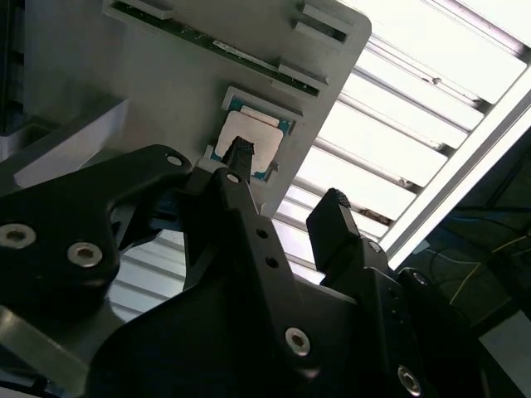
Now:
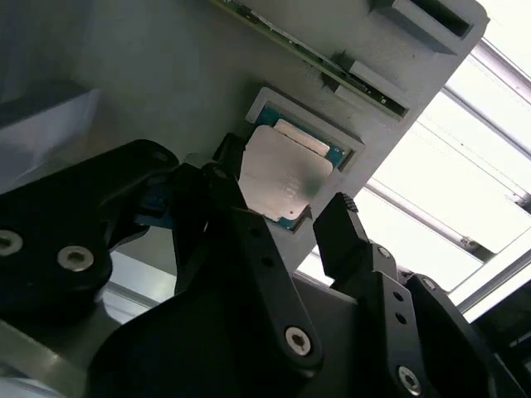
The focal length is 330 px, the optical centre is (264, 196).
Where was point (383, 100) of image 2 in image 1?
[305, 86]
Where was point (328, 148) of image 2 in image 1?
[278, 121]
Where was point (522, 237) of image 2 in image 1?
[440, 172]
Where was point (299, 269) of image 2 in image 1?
[280, 212]
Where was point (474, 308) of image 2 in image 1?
[418, 231]
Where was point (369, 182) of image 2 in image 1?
[314, 141]
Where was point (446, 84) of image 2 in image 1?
[356, 68]
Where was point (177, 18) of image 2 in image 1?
[170, 50]
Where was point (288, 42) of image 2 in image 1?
[238, 58]
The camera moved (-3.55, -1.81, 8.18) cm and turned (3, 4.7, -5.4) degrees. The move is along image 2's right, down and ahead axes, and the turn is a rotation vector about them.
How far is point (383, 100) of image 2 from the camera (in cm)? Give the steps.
In image 1: (305, 86)
Lens distortion: small
With the camera's turn undone = (305, 86) rotated by (-3, -4.7, 5.4) degrees = (286, 109)
Parallax in x = 286 - 383 = -97 px
Pixels from centre = 286 - 264 = 22 px
Depth = (focal length × move right - pixels from centre × move ahead) / parallax = (330 × (-3.55) - 22 × 8.18) / (-97) = (-1171.5 - 179.96) / (-97) = -1351.46 / (-97) = 13.9 cm
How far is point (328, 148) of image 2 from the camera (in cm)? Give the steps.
In image 1: (278, 121)
Lens distortion: small
With the camera's turn undone = (278, 121) rotated by (-3, -4.7, 5.4) degrees = (257, 139)
Parallax in x = 257 - 328 = -71 px
Pixels from centre = 257 - 264 = -7 px
Depth = (focal length × move right - pixels from centre × move ahead) / parallax = (330 × (-3.55) - (-7) × 8.18) / (-71) = (-1171.5 - (-57.26)) / (-71) = -1114.24 / (-71) = 15.7 cm
